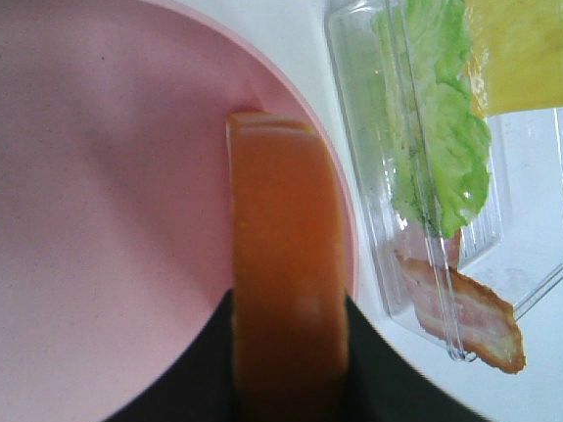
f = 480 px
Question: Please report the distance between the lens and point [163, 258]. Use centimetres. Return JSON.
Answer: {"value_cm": 18.9}

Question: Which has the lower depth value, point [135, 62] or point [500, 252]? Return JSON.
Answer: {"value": "point [135, 62]"}

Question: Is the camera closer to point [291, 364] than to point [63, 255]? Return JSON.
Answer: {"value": true}

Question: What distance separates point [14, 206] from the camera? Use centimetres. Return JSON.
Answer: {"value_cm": 16.2}

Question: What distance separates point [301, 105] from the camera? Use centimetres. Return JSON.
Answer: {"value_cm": 19.3}

